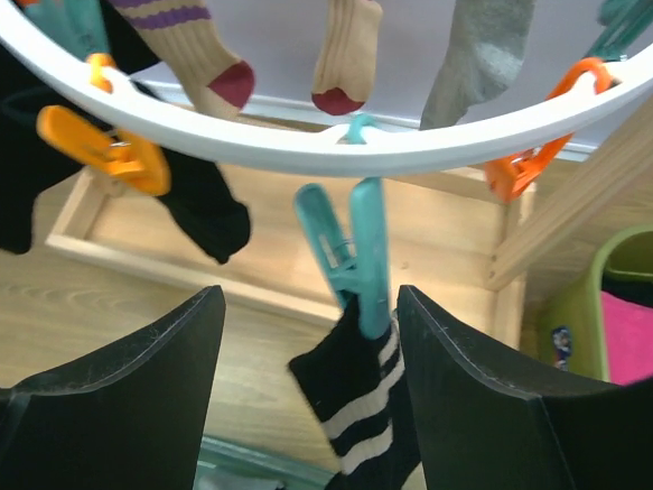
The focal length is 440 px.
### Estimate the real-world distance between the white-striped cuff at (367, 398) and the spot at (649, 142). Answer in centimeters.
24.9 centimeters

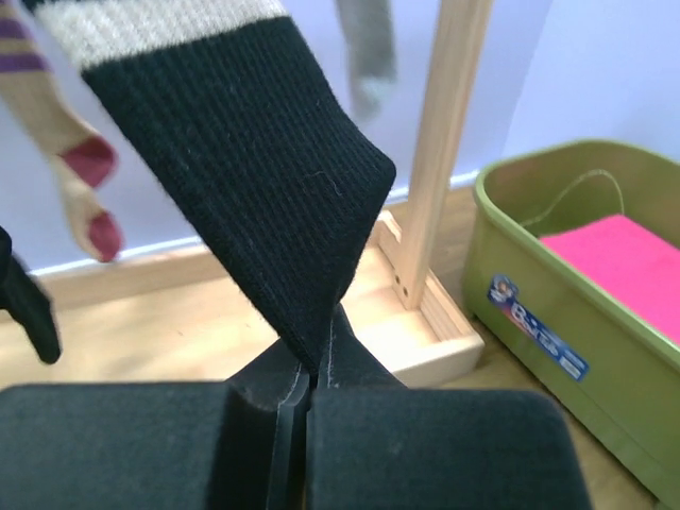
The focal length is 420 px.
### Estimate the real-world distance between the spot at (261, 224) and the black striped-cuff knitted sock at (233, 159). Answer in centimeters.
1.4 centimeters

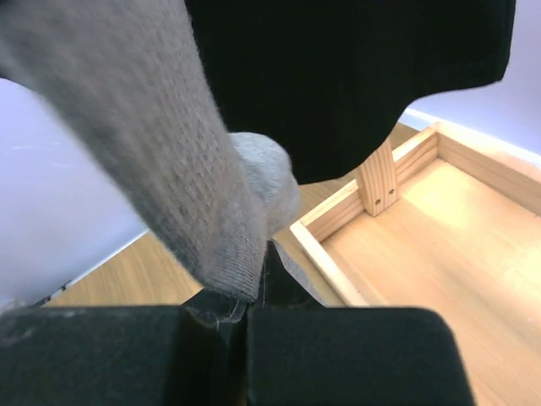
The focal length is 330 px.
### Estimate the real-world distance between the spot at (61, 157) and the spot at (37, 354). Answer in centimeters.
56.5 centimeters

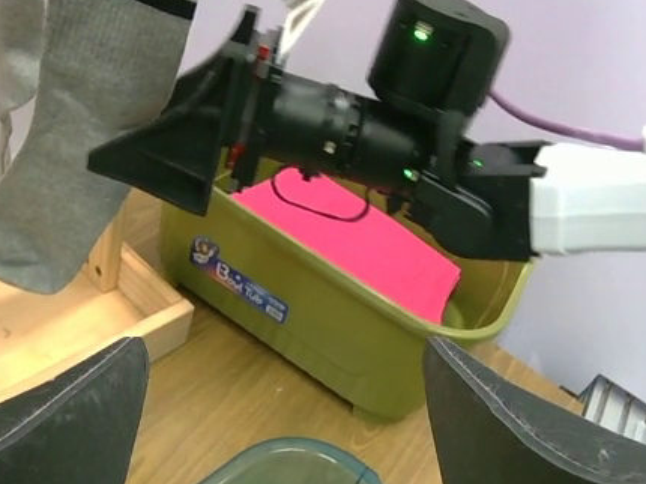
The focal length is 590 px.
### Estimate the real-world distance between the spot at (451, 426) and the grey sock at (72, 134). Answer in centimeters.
33.3 centimeters

